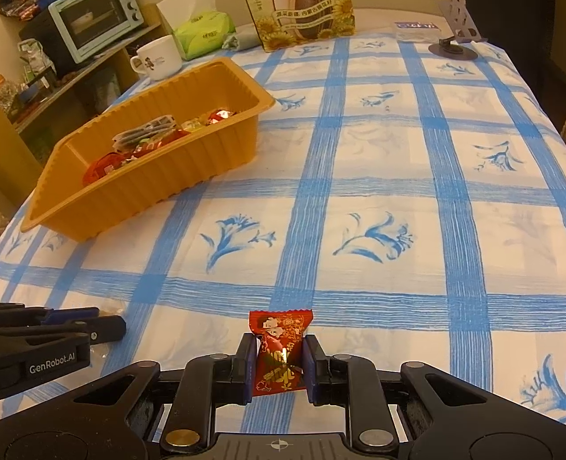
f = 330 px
the surface at (142, 264) camera depth	269mm.
nearer item, the surface at (431, 121) vs the surface at (138, 342)	The surface at (138, 342).
the surface at (61, 431) camera range	46mm.
the surface at (253, 417) distance to camera	167mm.
the surface at (144, 283) distance to camera	253mm.
depth of the surface at (30, 327)	133mm.
